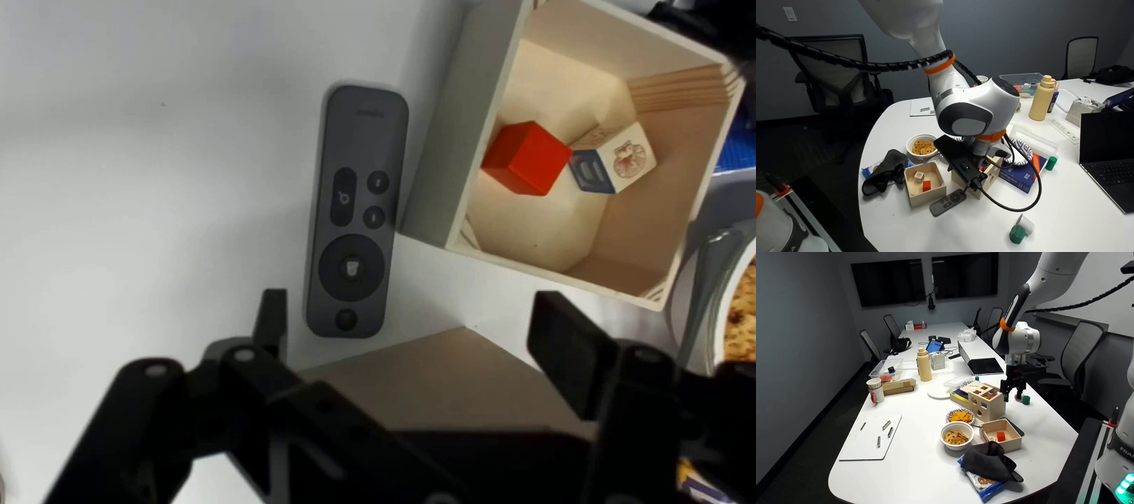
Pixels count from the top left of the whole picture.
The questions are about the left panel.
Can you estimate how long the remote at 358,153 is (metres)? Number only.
0.141
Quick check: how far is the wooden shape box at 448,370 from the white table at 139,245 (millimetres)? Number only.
175
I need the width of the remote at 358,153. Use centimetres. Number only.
4.7
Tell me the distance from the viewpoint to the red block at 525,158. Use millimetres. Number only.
274
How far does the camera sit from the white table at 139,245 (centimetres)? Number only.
27.5
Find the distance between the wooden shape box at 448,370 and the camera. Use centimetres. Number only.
26.2
